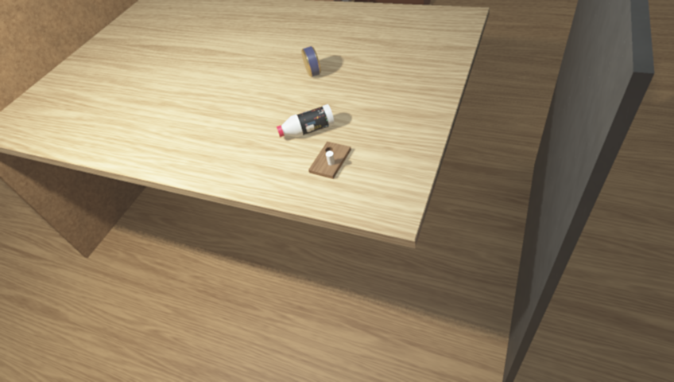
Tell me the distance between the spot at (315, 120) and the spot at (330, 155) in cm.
~13.8 cm
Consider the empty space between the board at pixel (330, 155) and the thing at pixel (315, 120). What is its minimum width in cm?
~4.9 cm
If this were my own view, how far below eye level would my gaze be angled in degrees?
~48 degrees
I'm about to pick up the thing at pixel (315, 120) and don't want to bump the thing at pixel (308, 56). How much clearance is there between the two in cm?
~17.5 cm
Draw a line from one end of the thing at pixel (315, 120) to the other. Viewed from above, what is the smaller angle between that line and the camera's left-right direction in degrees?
~18 degrees
